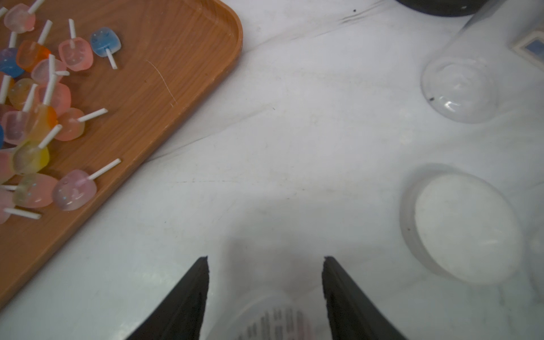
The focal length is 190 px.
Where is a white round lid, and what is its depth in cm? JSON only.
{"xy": [462, 227], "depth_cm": 10.5}
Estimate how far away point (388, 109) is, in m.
0.13
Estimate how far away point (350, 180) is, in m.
0.12
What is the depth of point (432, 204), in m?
0.11
